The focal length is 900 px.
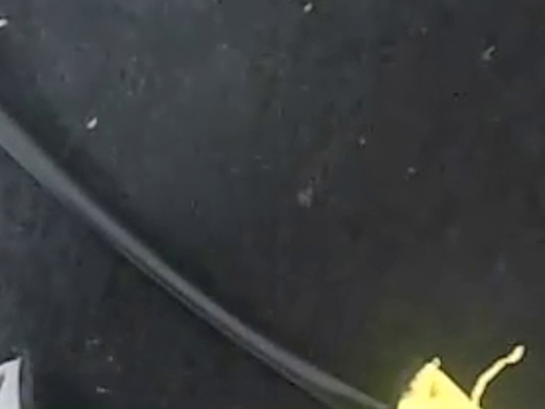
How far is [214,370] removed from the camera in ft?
0.42

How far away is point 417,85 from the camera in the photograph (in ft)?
0.44

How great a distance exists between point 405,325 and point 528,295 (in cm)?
1.8

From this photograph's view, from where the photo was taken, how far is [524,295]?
138 mm

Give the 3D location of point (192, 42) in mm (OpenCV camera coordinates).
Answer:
(-11, -22, 125)

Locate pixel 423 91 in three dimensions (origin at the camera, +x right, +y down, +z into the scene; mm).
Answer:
(21, -16, 133)

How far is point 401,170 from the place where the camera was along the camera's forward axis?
0.437ft

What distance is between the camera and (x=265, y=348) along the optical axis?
0.13 meters

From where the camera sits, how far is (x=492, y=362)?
5.42 inches

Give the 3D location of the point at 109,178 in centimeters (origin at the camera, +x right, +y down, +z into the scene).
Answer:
(-2.2, -0.4, 12.4)

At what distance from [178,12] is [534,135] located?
0.05m

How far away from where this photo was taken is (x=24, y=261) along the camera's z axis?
0.398ft

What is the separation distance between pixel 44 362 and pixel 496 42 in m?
0.08

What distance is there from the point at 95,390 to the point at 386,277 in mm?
45

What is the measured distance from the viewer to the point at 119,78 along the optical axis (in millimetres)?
123

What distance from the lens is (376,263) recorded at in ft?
0.44

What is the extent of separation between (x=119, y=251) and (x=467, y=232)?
5.0cm

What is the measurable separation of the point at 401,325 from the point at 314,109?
0.03 meters
